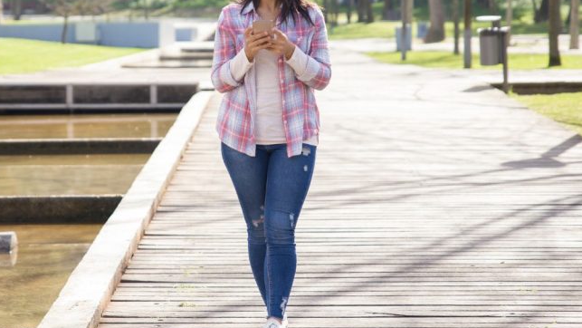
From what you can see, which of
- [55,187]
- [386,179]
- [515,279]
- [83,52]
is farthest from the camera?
[83,52]

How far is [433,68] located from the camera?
26.8 m

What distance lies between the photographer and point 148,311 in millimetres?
5836

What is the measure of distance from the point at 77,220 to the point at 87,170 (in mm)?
3683

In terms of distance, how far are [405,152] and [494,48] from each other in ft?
22.3

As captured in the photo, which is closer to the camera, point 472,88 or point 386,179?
point 386,179

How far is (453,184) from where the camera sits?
9.91m

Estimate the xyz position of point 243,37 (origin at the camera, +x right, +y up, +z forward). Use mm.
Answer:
(-215, 568, 5099)

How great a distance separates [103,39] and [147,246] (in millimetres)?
42294

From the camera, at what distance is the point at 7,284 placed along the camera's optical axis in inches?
355

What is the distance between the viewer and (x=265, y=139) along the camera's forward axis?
5036 millimetres

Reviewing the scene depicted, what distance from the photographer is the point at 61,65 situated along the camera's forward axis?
30.0 m

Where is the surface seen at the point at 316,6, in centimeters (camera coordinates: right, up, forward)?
(12, 71, 518)

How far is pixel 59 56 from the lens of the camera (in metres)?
34.4

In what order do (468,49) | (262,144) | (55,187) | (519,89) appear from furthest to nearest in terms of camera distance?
(468,49) > (519,89) > (55,187) > (262,144)

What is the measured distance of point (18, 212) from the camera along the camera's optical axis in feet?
37.9

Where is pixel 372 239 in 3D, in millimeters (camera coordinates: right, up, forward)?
(542, -504, 7634)

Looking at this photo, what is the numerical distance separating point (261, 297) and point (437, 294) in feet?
3.15

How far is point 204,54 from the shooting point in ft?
118

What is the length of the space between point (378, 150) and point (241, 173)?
709cm

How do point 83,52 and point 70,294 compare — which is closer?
point 70,294

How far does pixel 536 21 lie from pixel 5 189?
5390 cm
